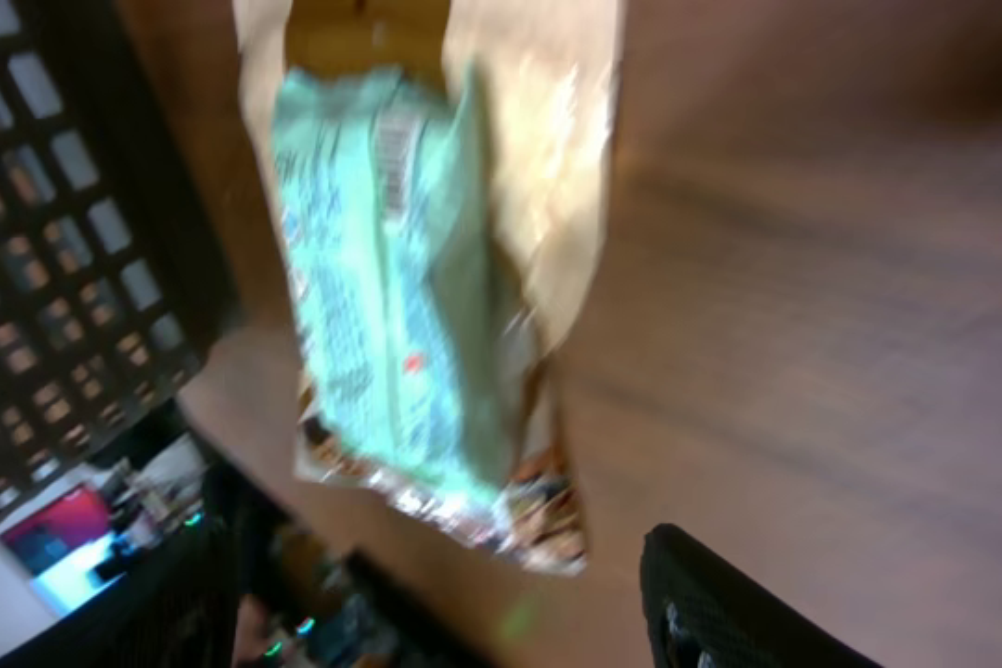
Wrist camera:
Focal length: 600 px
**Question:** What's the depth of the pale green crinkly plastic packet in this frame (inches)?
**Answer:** 5.9

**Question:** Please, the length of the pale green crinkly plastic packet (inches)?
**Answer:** 4.7

